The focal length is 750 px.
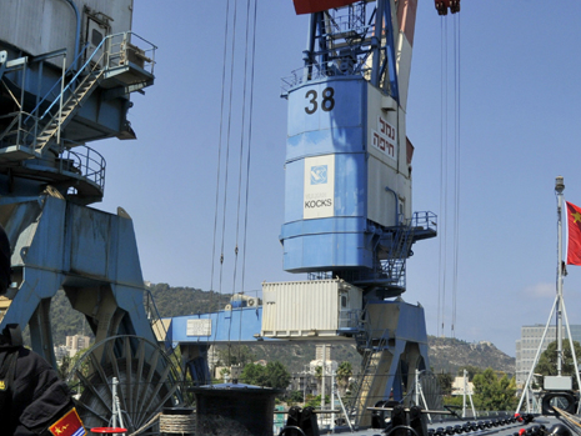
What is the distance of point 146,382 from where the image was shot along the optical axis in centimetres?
2066

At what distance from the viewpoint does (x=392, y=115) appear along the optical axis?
3035 cm

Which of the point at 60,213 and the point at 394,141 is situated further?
the point at 394,141

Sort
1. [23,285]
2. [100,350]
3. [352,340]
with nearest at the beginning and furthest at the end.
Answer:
1. [23,285]
2. [100,350]
3. [352,340]

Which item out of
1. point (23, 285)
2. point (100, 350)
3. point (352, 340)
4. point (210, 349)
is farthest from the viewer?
point (210, 349)

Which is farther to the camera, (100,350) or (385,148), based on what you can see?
(385,148)

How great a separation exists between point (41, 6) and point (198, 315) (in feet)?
51.6

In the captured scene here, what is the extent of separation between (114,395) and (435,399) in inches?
908

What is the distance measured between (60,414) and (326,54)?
28.7 m

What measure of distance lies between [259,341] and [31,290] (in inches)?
537

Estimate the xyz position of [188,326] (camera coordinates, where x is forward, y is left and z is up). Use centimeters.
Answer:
(3036, 418, -445)

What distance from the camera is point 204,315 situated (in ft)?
100

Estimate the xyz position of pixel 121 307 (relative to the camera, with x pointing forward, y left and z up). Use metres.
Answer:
(19.52, 4.43, -2.37)

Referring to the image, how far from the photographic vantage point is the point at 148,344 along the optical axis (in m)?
20.4

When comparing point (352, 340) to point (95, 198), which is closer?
point (95, 198)

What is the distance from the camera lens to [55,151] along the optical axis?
684 inches

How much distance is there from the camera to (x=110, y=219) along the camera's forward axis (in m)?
19.2

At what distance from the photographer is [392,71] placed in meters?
30.7

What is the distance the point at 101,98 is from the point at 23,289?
562cm

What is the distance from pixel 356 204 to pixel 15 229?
45.7ft

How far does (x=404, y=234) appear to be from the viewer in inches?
1153

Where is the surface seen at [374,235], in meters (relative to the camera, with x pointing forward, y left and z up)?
(28.53, -3.18, -0.68)

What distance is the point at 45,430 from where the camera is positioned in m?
2.05
